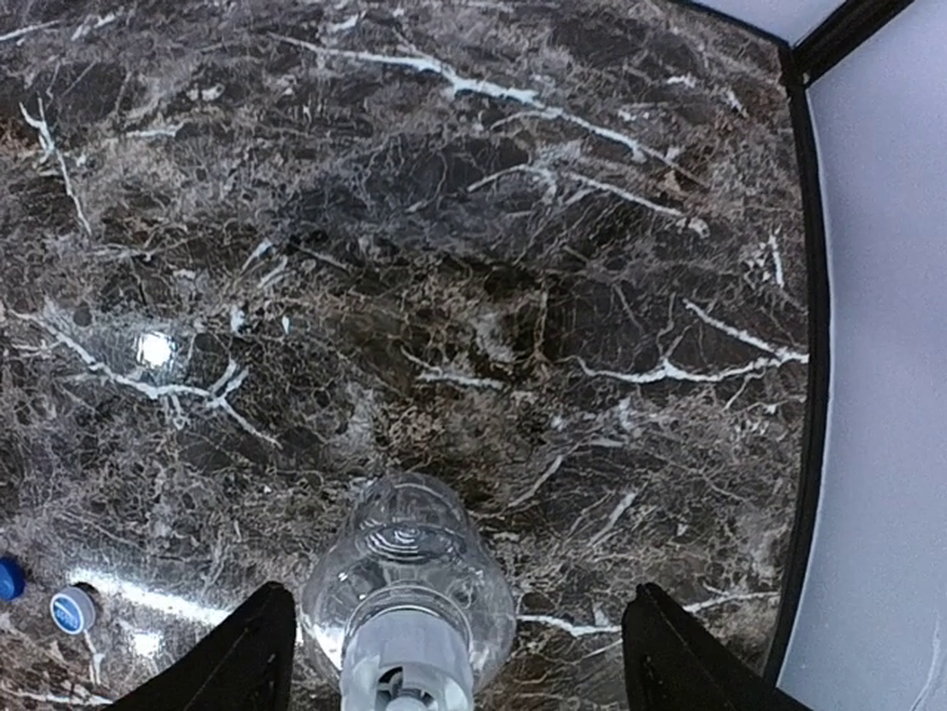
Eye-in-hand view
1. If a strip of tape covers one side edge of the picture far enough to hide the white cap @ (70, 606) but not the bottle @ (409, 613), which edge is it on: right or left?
left
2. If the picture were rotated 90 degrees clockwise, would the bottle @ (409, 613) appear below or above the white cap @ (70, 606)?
below
